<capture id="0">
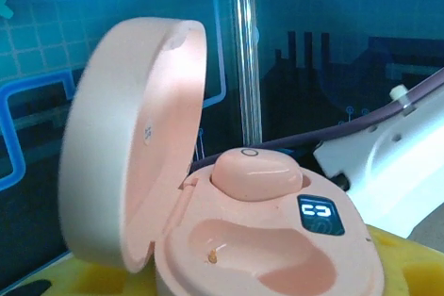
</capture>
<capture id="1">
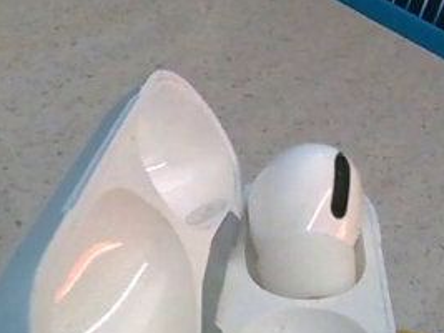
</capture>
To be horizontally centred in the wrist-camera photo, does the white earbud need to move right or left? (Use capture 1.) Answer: left
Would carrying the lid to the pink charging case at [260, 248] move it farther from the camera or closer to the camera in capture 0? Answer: farther
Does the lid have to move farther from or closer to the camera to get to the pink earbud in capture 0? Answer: farther
